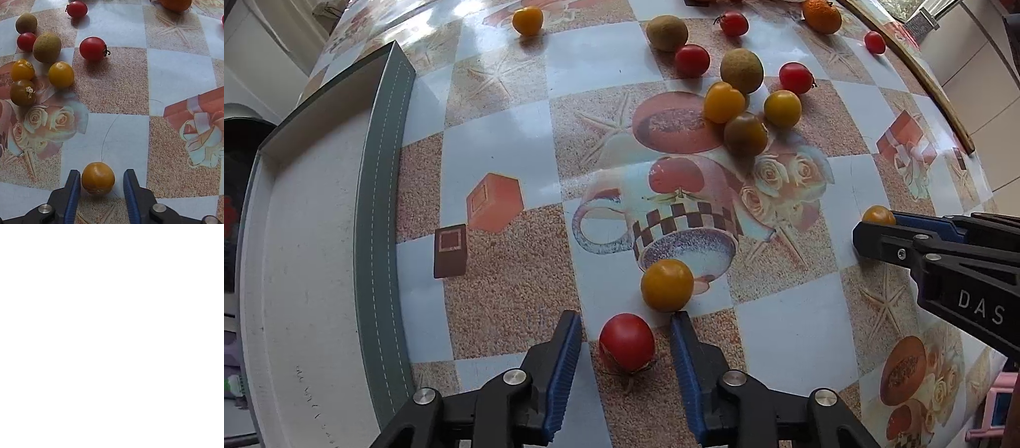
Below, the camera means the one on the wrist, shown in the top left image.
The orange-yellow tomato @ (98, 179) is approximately 2 centimetres in width.
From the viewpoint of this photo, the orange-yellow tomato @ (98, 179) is 11 centimetres away.
